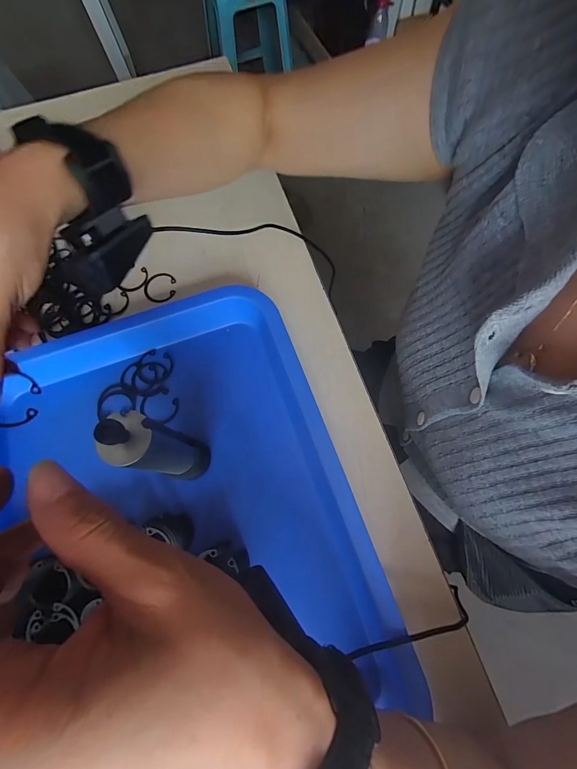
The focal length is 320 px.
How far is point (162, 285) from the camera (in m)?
0.350
